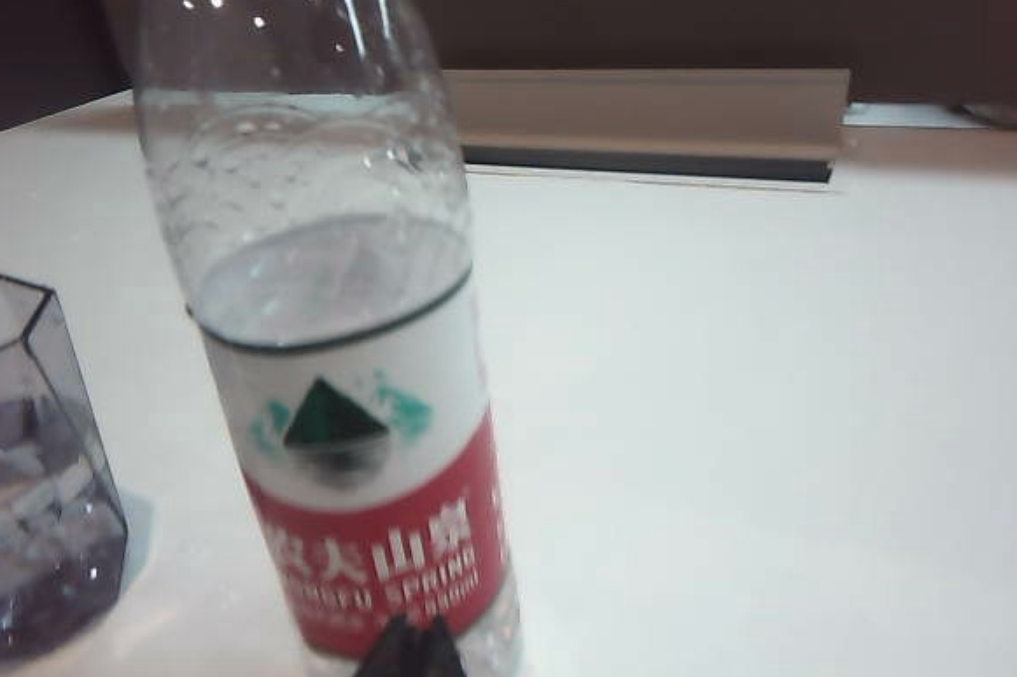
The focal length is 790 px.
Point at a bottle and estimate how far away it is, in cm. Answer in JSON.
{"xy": [307, 175], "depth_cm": 13.6}
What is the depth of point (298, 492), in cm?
16.3
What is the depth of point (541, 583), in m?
0.257
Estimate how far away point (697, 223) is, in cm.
50.4
